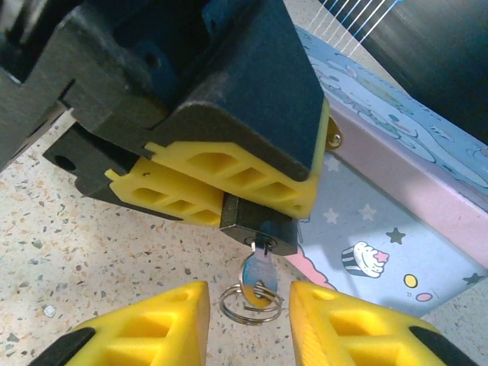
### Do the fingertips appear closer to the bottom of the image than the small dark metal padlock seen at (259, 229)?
Yes.

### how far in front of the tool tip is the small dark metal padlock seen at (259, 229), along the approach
I'd say 0.8 centimetres.

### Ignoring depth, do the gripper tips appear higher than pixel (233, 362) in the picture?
Yes.

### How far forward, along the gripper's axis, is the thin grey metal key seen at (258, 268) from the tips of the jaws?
Roughly 0.6 centimetres ahead of the tips.

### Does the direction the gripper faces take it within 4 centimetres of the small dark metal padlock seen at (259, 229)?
yes

